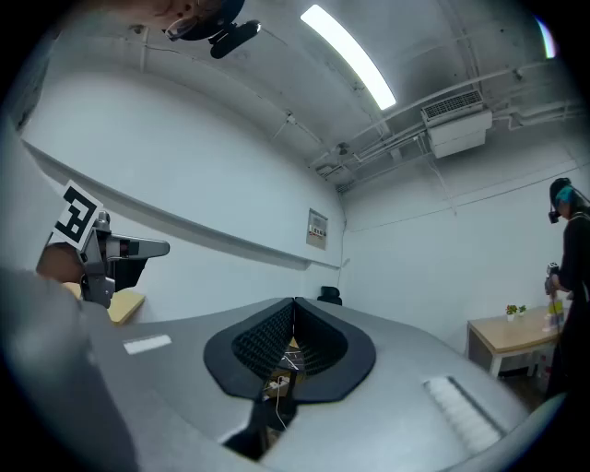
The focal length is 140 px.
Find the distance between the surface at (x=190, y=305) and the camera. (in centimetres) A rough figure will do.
95 cm
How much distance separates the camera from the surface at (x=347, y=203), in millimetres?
2555 mm
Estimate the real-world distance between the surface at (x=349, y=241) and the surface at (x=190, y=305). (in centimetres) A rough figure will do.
231 cm
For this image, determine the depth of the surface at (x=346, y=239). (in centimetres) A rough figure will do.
234 cm
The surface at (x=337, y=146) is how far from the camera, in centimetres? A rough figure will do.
162 cm
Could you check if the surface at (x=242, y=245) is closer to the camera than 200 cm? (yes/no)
Yes
